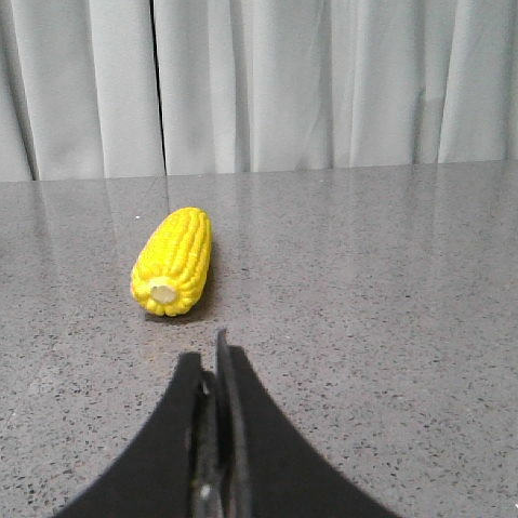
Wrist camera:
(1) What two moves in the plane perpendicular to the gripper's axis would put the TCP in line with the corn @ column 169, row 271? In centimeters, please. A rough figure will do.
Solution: Move the gripper 3 cm to the left and 7 cm down.
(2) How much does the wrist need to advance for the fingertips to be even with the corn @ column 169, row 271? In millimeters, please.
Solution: About 224 mm.
